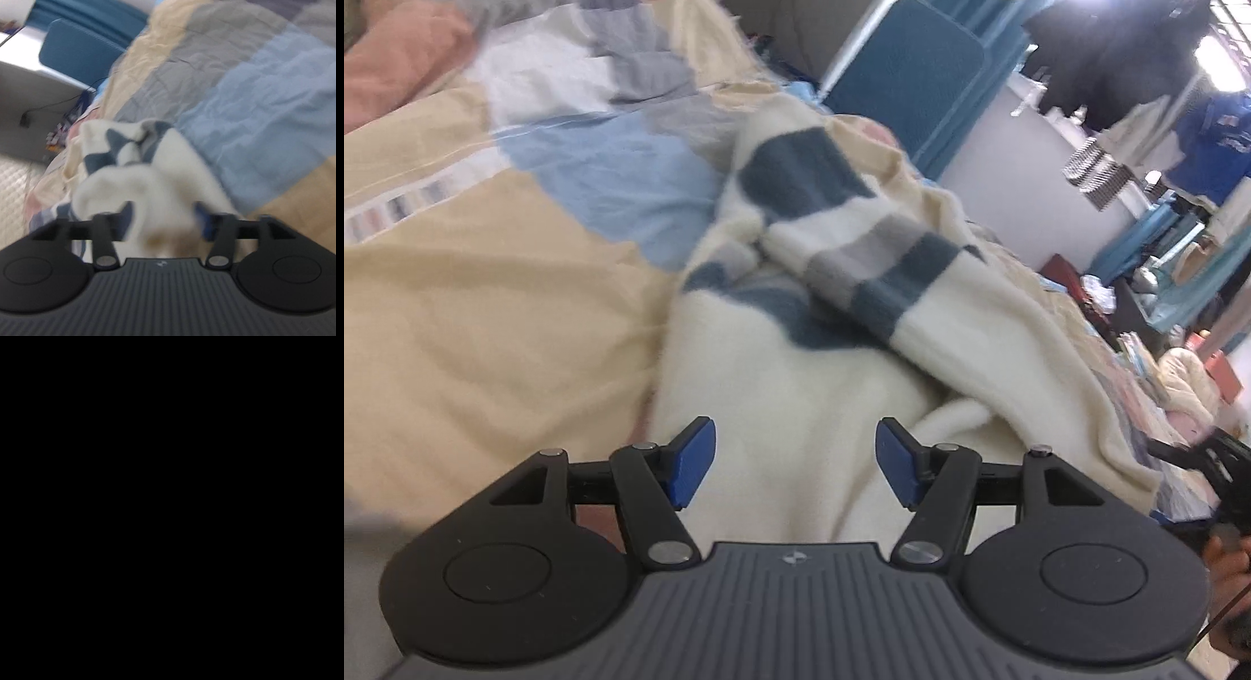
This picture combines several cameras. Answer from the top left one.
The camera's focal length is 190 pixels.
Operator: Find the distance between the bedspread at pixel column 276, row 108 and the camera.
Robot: 0.160 meters.
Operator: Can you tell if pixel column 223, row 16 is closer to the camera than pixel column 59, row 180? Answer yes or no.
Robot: Yes.
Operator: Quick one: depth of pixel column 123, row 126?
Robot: 0.331 meters.
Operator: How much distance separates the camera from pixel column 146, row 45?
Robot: 0.413 meters.
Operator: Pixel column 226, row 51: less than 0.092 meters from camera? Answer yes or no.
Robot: No.
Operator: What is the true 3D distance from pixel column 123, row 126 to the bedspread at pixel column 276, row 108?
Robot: 0.254 meters.
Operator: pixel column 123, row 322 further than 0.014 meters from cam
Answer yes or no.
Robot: Yes.
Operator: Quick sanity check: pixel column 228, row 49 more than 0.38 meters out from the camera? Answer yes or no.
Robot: No.
